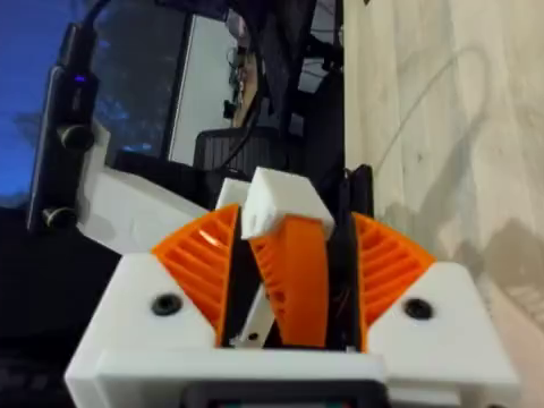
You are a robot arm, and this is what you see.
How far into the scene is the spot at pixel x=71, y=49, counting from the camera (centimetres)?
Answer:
Roughly 25.6 cm.
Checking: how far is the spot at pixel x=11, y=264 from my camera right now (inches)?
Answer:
Roughly 62.8 in.
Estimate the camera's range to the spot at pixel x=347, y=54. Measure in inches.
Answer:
Roughly 24.2 in.
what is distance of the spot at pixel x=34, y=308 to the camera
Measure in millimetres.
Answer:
Roughly 1545 mm.
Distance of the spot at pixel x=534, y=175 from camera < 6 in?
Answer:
No.
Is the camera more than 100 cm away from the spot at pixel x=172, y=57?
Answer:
Yes.
